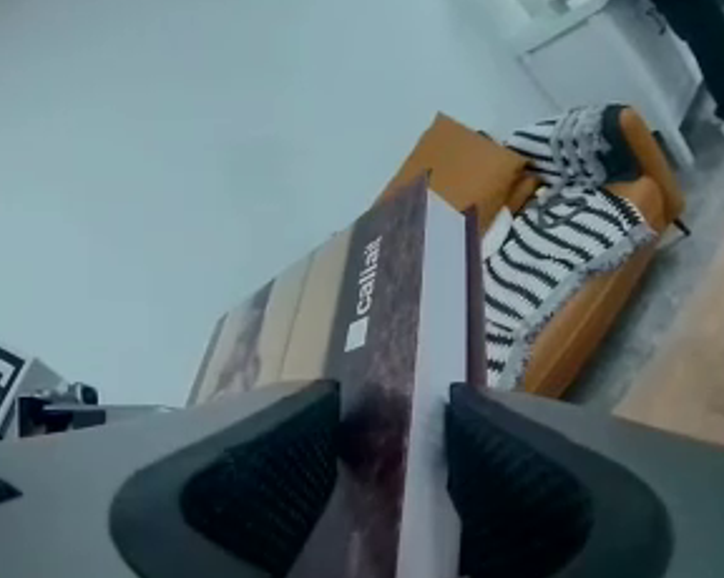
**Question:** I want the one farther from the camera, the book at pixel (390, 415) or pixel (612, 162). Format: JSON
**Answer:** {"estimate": "pixel (612, 162)"}

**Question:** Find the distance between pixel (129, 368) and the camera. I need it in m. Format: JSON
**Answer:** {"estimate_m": 1.285}

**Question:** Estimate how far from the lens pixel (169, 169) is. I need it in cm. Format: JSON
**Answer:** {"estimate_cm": 118.5}

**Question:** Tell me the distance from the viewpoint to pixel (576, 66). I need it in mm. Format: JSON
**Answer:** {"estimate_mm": 1191}

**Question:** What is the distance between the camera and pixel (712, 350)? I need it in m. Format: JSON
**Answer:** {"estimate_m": 0.412}

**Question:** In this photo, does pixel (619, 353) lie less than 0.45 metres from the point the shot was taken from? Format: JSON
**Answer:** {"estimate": false}

